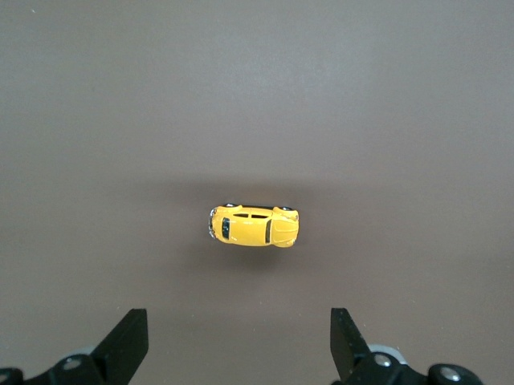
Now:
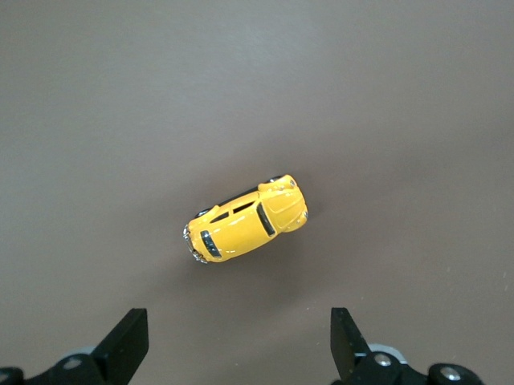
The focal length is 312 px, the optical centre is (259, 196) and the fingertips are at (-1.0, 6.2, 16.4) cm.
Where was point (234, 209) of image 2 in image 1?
[253, 214]
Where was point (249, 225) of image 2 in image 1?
[256, 229]
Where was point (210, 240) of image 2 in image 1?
[227, 225]
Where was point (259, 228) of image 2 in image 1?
[261, 234]
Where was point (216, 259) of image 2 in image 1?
[222, 239]
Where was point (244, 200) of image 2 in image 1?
[261, 212]
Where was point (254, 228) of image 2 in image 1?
[259, 233]
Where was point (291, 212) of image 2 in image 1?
[286, 235]
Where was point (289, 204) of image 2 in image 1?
[287, 230]
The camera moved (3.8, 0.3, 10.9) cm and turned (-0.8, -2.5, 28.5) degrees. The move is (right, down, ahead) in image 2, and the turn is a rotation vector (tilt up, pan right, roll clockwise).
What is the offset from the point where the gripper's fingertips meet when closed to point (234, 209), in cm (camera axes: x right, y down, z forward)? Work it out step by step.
Same point in image 1: (253, 214)
Lens distortion: small
With the camera's turn undone = (253, 214) rotated by (0.8, 2.5, -28.5) degrees = (274, 207)
Shift in x = 274 − 234 = 40 px
Pixels from centre = 274 − 259 = 15 px
Depth = (focal length × move right − pixels from centre × move ahead) / shift = (312 × 3.8 − 15 × 10.9) / 40 = (1185.6 − 163.5) / 40 = 1022.1 / 40 = 25.6 cm
Right of the camera = (x − centre x) × depth / focal length = (234 − 259) × 25.6 / 312 = -2.1 cm
Down from the camera = (y − centre y) × depth / focal length = (209 − 196) × 25.6 / 312 = 1.1 cm
From the fingertips = (right, down, depth) − fingertips = (-2.1, 1.1, 25.6) − (-1.0, 6.2, 16.4) = (-1.1, -5.1, 9.2) cm
Would the fingertips close on that exact spot? no
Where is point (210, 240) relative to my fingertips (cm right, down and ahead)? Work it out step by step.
Same point in image 1: (227, 225)
Lens distortion: small
With the camera's turn undone = (227, 225) rotated by (0.8, 2.5, -28.5) degrees = (257, 229)
Shift in x = 257 − 210 = 47 px
Pixels from centre = 257 − 259 = -2 px
Depth = (focal length × move right − pixels from centre × move ahead) / shift = (312 × 3.8 − (-2) × 10.9) / 47 = (1185.6 − (-21.8)) / 47 = 1207.4 / 47 = 25.7 cm
Right of the camera = (x − centre x) × depth / focal length = (210 − 259) × 25.7 / 312 = -4.0 cm
Down from the camera = (y − centre y) × depth / focal length = (240 − 196) × 25.7 / 312 = 3.6 cm
From the fingertips = (right, down, depth) − fingertips = (-4.0, 3.6, 25.7) − (-1.0, 6.2, 16.4) = (-3.0, -2.6, 9.3) cm
Would the fingertips close on that exact spot? no
